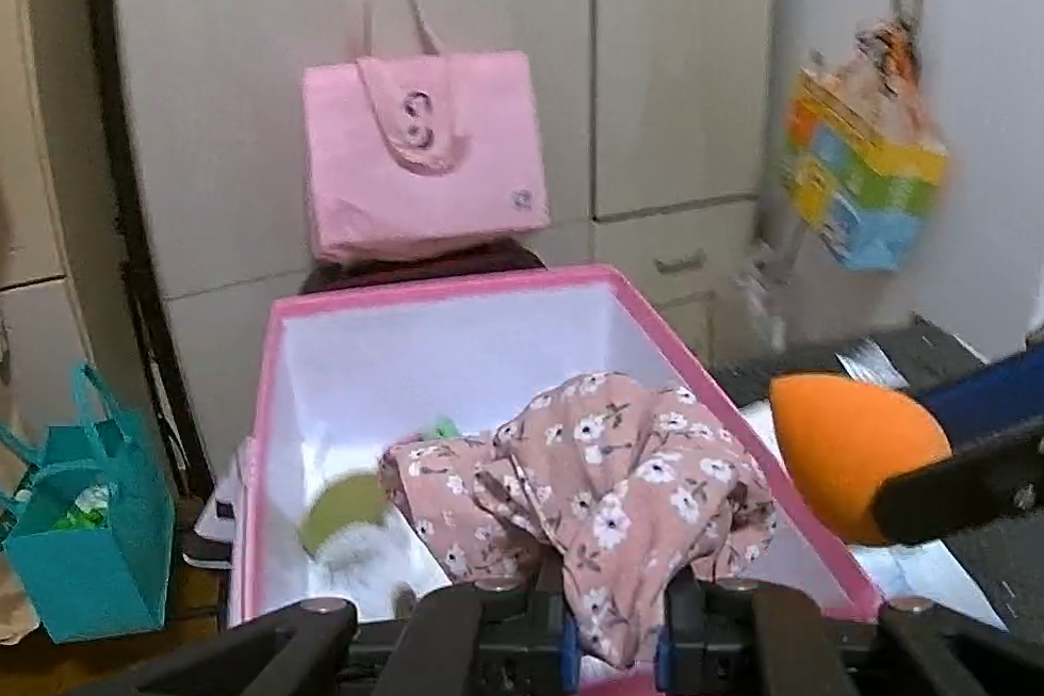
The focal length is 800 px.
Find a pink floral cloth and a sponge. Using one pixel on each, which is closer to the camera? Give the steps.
Pink floral cloth: pixel (619, 475), depth ≈ 13.5 cm
Sponge: pixel (844, 437), depth ≈ 18.5 cm
Depths: 13.5 < 18.5
Closer: pink floral cloth
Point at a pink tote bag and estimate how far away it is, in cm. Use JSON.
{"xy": [424, 154], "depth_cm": 101.4}
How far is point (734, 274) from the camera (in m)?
1.48
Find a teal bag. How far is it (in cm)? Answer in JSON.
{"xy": [93, 571], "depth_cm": 82.7}
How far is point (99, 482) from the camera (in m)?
0.94
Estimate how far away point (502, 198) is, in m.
1.06
